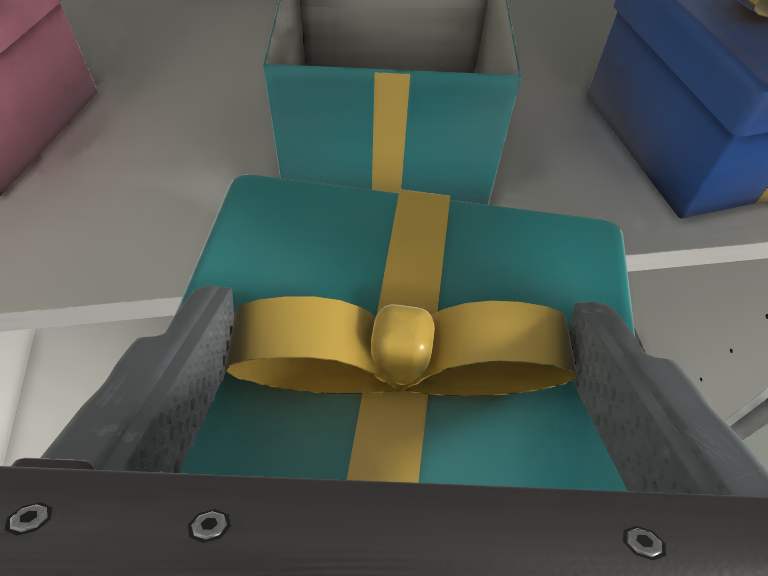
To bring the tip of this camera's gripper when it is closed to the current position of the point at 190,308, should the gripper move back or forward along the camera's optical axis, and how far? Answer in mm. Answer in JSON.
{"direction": "back", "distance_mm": 19}

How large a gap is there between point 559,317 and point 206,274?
0.107 m

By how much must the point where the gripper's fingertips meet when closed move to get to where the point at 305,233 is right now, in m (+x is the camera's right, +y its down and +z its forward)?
(-0.031, -0.029, 0.033)

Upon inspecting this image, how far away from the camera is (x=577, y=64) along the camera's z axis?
471mm

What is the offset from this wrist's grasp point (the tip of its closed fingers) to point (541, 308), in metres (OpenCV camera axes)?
(0.037, -0.005, -0.005)

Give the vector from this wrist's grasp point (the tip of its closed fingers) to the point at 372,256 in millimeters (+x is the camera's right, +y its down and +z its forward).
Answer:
(-9, -21, 28)

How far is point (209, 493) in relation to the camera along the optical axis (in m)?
0.072

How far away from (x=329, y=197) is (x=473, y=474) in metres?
0.106

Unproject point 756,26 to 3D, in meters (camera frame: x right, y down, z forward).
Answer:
(0.207, -0.145, 0.326)

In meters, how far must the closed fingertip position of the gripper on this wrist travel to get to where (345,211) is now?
0.057

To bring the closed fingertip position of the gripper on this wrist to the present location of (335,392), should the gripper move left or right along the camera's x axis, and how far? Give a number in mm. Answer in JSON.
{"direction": "left", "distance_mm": 18}

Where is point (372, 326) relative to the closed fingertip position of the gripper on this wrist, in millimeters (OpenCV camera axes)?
(-8, 0, -3)

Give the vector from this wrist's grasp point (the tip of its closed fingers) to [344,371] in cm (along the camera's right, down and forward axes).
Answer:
(-1.6, 1.3, 0.3)

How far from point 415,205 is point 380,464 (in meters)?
0.092

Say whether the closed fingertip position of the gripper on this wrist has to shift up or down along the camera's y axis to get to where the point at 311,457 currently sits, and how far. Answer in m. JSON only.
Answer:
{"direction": "down", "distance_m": 0.034}

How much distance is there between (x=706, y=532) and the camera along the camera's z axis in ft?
0.229

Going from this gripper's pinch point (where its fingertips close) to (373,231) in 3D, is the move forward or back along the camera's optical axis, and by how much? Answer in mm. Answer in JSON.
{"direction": "forward", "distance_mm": 34}

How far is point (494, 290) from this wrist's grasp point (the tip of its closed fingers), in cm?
3.8

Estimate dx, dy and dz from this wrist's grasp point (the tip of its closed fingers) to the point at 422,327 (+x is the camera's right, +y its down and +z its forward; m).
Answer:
(0.005, 0.000, -0.013)

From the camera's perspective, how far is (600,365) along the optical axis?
13.9 cm
